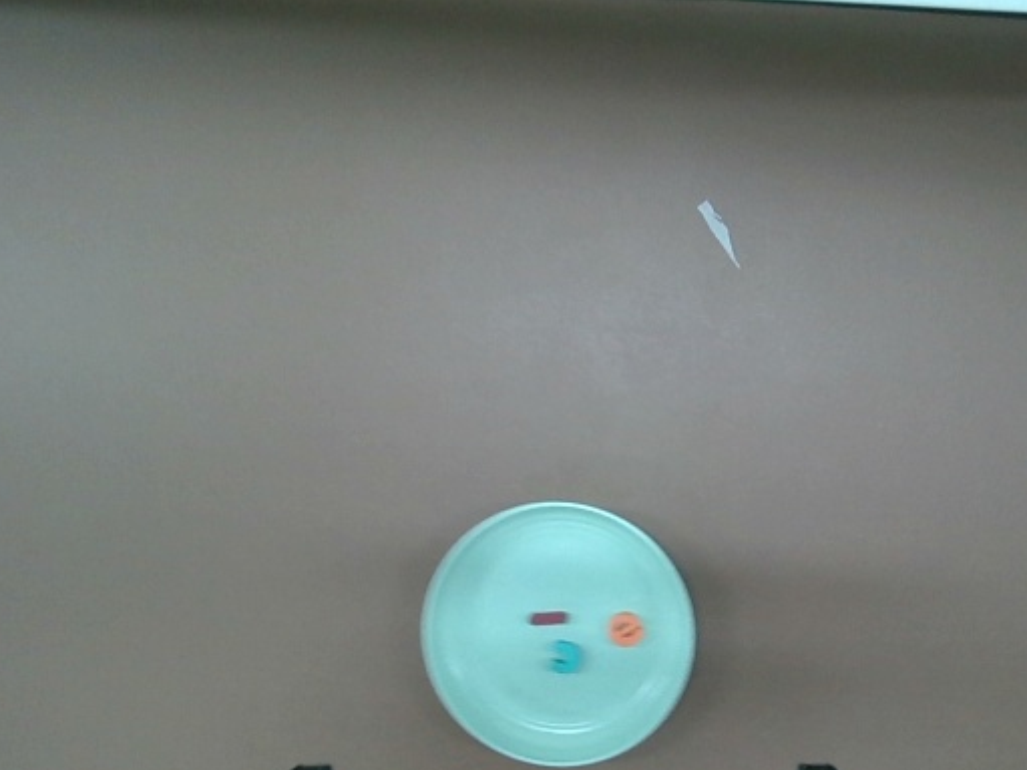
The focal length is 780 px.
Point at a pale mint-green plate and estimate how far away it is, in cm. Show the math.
Position in the image: (551, 704)
Opposite edges: (423, 634), (694, 634)
Size in pixels = 694 - 423 = 271 px
Real size: about 19.9 cm
Depth = focal length * real size / size in pixels = 780 * 19.9 / 271 = 57.3 cm
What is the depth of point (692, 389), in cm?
57.5
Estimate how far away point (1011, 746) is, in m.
0.586
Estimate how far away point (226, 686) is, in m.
0.608
